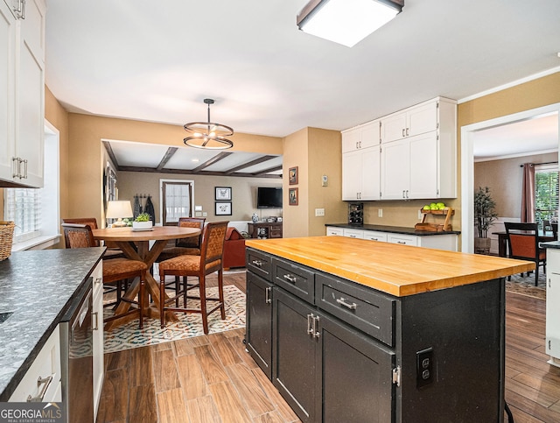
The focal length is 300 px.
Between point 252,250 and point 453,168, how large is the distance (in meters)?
2.92

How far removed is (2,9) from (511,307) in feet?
15.8

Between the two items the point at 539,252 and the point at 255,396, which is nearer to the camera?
the point at 255,396

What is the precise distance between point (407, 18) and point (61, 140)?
4.03 m

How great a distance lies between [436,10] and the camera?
200 centimetres

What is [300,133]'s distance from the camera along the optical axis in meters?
5.11

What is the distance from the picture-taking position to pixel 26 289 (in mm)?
1163

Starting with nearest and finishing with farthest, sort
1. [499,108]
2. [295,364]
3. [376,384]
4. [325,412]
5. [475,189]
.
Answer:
[376,384], [325,412], [295,364], [499,108], [475,189]

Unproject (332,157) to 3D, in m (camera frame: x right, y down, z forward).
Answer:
(0.90, -0.93, 5.18)

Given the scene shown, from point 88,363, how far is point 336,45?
2.60 meters

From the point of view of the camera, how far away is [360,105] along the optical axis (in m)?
3.88

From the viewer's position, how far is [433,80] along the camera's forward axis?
3111mm

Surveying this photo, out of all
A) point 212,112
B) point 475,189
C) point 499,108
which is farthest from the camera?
point 475,189

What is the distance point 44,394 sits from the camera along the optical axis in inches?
30.9

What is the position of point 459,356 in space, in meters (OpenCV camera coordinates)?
(0.71, 0.57, 1.19)

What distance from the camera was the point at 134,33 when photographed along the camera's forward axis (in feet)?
7.43

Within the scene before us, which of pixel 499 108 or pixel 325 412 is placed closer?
pixel 325 412

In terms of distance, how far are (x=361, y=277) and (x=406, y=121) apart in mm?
3481

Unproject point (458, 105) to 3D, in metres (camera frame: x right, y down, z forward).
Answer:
(2.20, -1.31, 3.75)

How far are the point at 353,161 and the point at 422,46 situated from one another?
101 inches

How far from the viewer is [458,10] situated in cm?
200

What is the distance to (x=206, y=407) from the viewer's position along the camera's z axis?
1795mm

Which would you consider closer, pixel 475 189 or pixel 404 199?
pixel 404 199
